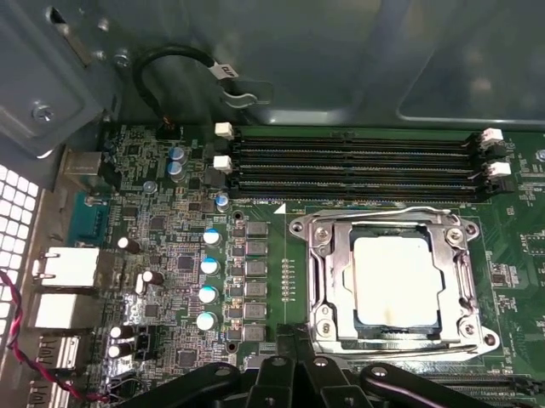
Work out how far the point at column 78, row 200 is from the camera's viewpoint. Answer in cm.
Around 17 centimeters.
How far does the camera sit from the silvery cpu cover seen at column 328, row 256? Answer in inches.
Around 7 inches.
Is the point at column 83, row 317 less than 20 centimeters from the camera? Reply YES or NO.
YES.
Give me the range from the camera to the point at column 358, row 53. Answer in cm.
Around 15 centimeters.
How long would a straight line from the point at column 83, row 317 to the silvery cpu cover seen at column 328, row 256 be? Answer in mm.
Around 116 millimeters.
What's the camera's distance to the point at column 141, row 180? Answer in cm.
Around 19 centimeters.
